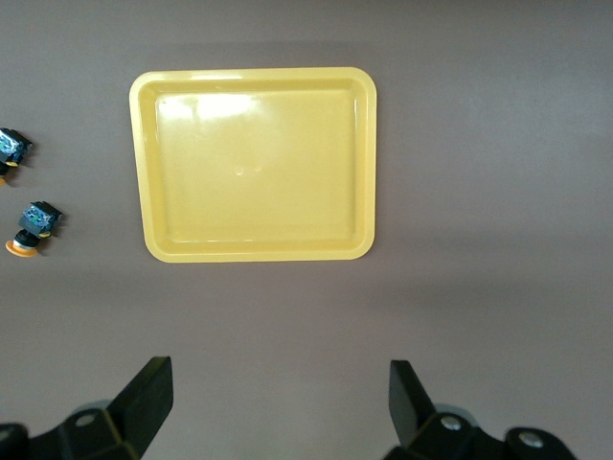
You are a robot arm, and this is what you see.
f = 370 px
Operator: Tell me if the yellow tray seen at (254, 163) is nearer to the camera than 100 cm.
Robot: yes
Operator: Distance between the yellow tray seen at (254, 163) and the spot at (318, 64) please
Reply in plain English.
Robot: That's roughly 16.4 cm.
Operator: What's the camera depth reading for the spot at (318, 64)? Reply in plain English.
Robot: Looks like 51.4 cm.
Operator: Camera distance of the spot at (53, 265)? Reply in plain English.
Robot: It's roughly 57.5 cm from the lens.
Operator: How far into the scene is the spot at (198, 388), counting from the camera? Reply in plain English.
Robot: 61.6 cm from the camera.
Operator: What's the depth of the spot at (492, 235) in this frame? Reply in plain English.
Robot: Looks like 56.1 cm.
